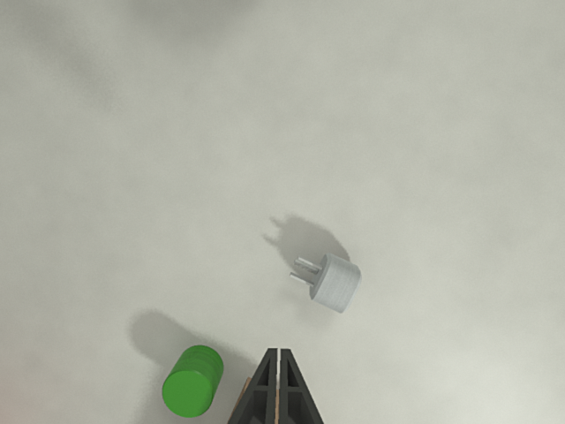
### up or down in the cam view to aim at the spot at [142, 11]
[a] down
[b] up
b

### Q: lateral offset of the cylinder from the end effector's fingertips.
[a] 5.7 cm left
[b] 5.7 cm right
a

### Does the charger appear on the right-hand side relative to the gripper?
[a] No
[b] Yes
b

